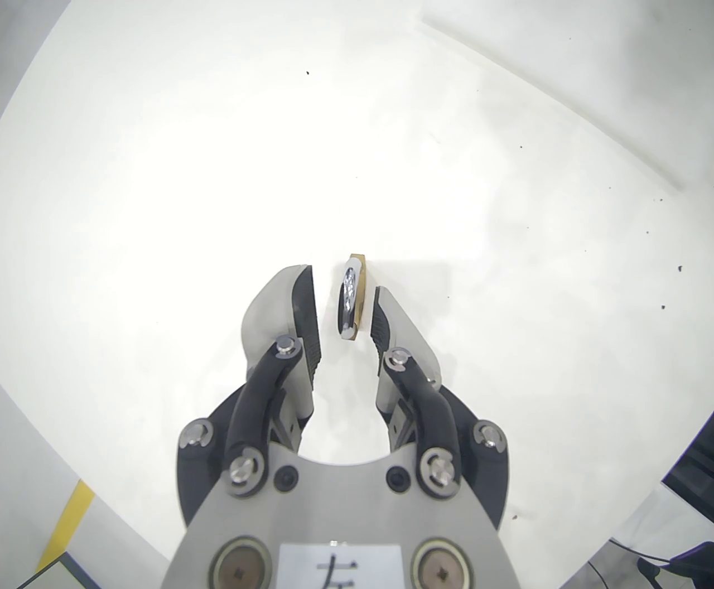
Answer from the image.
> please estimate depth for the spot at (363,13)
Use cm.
16.2 cm
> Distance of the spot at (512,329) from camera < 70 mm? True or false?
false
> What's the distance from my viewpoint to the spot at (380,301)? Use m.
0.117 m
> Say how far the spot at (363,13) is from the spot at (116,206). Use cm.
21.6 cm
